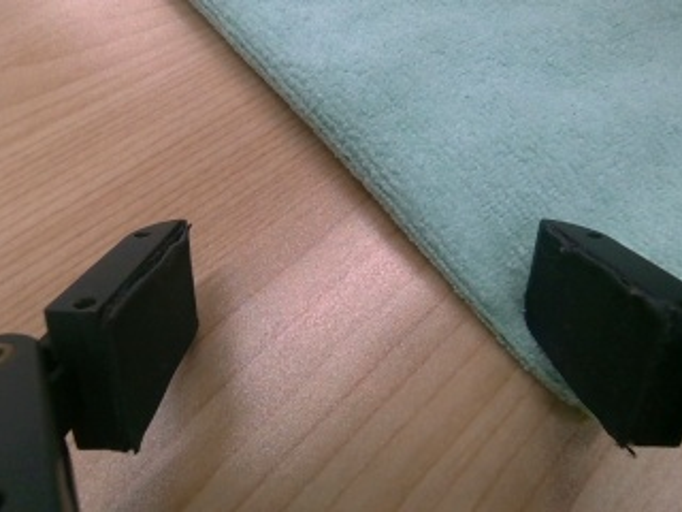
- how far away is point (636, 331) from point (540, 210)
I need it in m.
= 0.042
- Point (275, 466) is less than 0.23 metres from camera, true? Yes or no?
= Yes
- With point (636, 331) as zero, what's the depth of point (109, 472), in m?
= 0.023
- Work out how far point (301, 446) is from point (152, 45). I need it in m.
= 0.123
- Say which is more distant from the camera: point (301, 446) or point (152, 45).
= point (152, 45)
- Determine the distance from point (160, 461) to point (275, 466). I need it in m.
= 0.024
